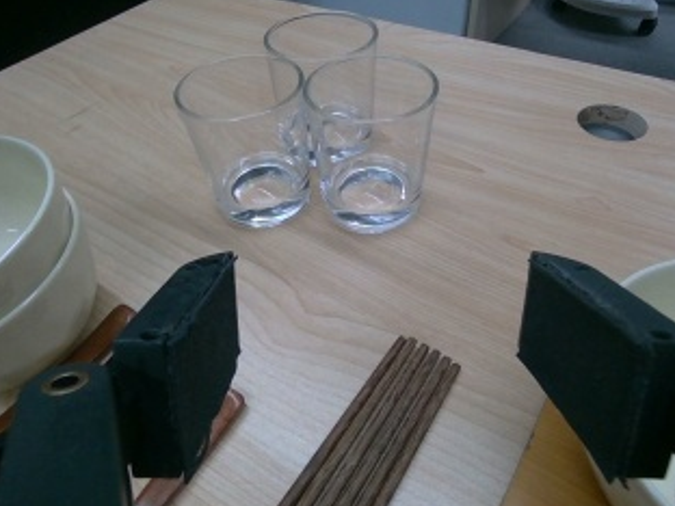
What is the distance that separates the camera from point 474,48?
0.446m

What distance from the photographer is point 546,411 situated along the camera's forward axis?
211 millimetres

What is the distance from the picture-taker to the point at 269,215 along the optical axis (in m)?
0.302

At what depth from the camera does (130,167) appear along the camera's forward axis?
360mm

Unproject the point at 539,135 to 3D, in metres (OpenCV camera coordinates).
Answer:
(0.152, -0.089, 0.351)

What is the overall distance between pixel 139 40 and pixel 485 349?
19.30 inches

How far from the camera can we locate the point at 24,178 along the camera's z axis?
0.778 ft

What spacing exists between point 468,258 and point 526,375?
7.7 centimetres

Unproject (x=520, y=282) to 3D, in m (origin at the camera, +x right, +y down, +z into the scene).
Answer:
(0.103, 0.017, 0.264)

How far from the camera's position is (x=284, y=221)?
12.13 inches

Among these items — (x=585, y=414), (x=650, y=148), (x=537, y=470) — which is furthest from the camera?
(x=650, y=148)

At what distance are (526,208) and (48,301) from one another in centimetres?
27.1

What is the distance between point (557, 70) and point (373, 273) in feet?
0.918

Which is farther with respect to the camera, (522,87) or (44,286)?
(522,87)

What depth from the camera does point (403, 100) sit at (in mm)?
284

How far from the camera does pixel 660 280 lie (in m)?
0.181

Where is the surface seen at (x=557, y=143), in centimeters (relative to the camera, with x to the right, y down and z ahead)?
(16.1, -8.0, 34.3)

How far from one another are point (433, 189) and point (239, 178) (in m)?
0.131

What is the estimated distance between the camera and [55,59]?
494 millimetres

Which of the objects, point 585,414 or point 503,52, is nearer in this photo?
point 585,414

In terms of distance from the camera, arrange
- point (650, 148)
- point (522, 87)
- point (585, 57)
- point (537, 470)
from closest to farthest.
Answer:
1. point (537, 470)
2. point (650, 148)
3. point (522, 87)
4. point (585, 57)

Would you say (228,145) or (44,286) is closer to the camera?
(44,286)

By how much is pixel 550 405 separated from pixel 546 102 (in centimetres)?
26.4
